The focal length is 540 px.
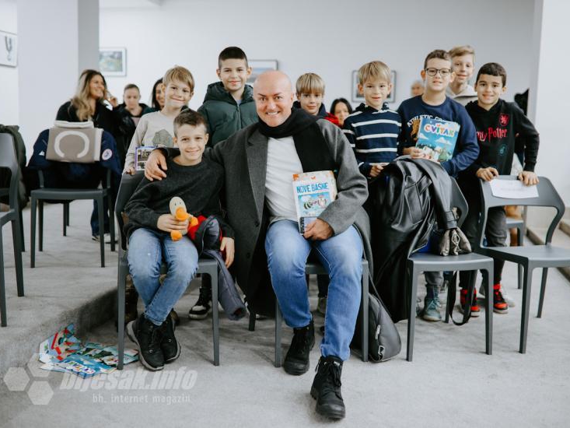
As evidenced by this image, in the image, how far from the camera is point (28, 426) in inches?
69.9

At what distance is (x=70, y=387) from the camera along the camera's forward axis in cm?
204

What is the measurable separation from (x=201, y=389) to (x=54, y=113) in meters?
5.17

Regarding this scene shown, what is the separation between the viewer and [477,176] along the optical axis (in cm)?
276

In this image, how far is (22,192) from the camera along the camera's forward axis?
4.82 metres

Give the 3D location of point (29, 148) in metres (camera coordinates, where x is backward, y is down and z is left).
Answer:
(-6.53, -0.79, 3.06)

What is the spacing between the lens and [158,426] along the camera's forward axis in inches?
70.0

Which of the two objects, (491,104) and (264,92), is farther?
(491,104)

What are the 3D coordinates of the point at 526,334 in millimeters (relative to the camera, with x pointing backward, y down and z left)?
(-2453, 545, -1097)

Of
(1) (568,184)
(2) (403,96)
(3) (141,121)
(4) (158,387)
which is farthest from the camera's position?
(2) (403,96)

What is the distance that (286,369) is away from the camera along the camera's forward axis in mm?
2191

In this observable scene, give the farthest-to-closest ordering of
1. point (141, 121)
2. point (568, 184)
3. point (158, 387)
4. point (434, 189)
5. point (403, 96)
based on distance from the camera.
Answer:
point (403, 96) > point (568, 184) > point (141, 121) > point (434, 189) > point (158, 387)

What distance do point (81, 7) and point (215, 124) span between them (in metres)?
4.15

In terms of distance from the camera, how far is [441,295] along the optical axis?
10.8 ft

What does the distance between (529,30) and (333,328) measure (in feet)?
25.3

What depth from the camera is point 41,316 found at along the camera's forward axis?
2410mm

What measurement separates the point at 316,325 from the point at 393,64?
6.70 meters

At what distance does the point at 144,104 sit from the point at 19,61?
6.09 feet

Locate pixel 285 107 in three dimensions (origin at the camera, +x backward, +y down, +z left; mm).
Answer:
(-2356, -460, -4)

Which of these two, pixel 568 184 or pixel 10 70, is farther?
pixel 10 70

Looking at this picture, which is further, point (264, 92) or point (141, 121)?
point (141, 121)

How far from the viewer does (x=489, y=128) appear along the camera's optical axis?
2.97m

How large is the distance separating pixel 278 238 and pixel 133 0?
7.87 meters
